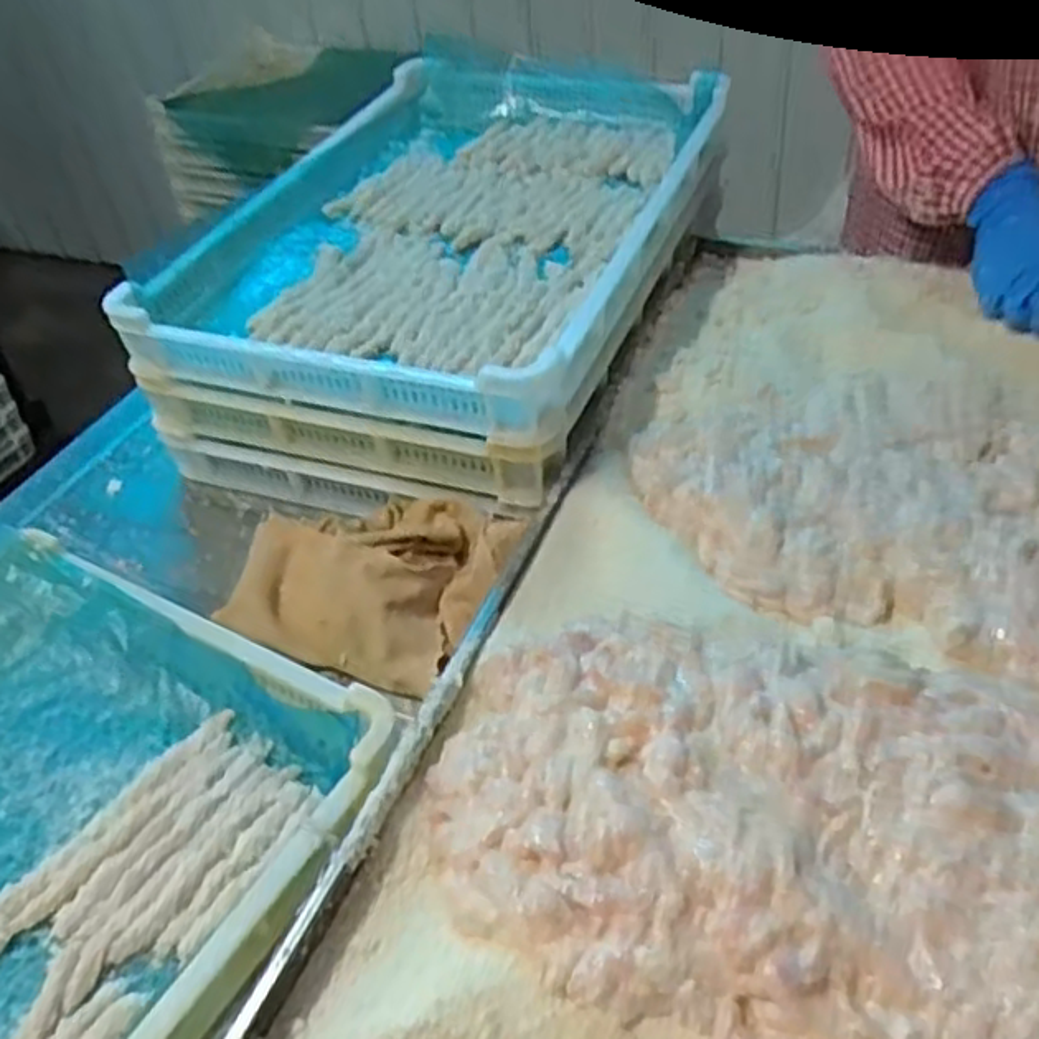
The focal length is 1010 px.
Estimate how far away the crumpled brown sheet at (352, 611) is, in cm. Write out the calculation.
Edges: (260, 521), (473, 619)
Actual span ≈ 17.7 cm
Apparent span = √((473 − 260)² + (619 − 521)²) = 234 px
Distance from the camera = focal length × actual span ÷ apparent span = 1010 × 17.7 ÷ 234 = 76.4 cm
